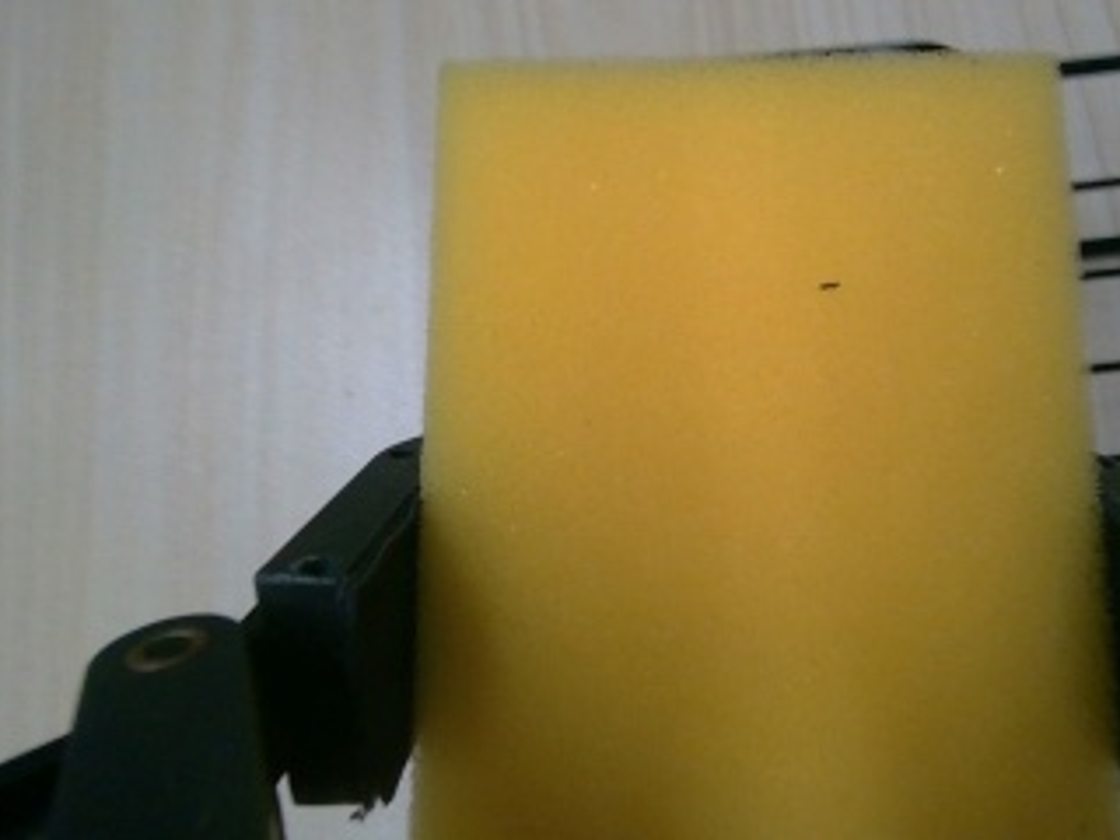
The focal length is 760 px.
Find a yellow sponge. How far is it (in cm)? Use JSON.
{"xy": [761, 621], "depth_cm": 7.6}
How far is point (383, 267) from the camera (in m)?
0.19
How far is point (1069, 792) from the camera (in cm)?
7.4
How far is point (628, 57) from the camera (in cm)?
19.8
